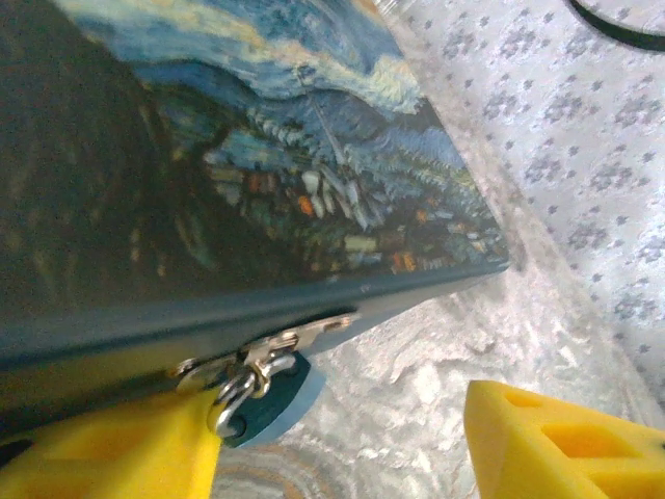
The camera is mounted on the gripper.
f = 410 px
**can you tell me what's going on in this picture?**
a yellow two-fingered gripper is right by the clasp side of a dark box decorated with a swirly painted village scene, resting on a marbled surface.

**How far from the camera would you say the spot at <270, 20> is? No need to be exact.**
92 millimeters

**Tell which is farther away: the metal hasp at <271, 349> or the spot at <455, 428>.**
The spot at <455, 428>

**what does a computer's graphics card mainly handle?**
rendering images for the display

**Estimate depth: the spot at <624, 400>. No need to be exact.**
414 millimeters

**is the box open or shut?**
shut

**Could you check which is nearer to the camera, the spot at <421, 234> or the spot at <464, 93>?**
The spot at <421, 234>

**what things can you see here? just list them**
painted box, metal clasp, yellow gripper fingers, marbled surface, floral-patterned backdrop, dark curved strip

